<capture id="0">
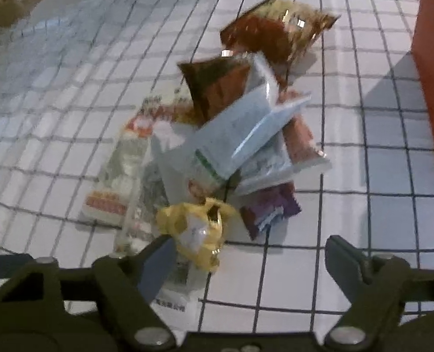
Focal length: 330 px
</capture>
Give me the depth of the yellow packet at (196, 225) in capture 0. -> 0.219 m
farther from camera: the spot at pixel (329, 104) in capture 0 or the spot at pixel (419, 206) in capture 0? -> the spot at pixel (329, 104) in capture 0
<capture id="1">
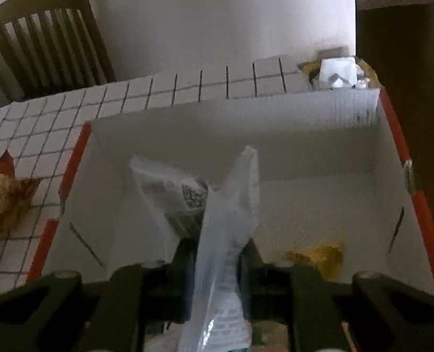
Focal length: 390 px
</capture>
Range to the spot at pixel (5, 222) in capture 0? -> 0.317 m
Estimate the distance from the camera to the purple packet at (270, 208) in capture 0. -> 0.246 m
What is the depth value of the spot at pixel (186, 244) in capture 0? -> 0.231 m
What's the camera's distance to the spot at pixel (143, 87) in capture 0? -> 0.382 m
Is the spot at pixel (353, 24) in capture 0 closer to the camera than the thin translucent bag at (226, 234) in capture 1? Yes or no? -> no
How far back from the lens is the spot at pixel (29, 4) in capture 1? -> 1.062 m
